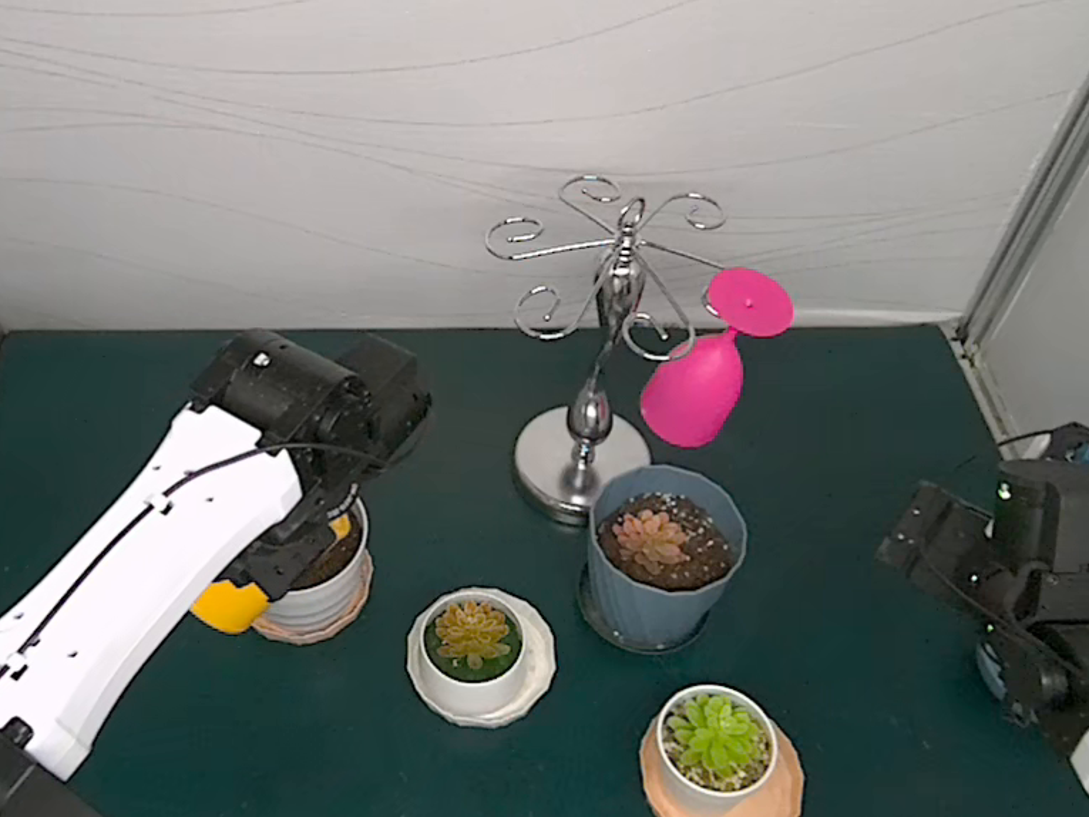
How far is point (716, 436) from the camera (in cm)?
98.9
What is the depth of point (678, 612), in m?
0.918
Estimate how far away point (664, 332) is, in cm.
84.1
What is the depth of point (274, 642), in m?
0.976
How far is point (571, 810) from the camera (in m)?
0.877
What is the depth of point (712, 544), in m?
0.950
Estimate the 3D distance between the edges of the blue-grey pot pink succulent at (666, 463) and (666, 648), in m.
0.169
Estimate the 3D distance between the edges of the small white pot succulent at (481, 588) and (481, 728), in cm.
12.1
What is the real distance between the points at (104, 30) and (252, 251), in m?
0.277
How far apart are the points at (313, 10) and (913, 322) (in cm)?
81.0
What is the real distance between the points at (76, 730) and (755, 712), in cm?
56.6
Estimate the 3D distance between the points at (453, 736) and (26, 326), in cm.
73.1
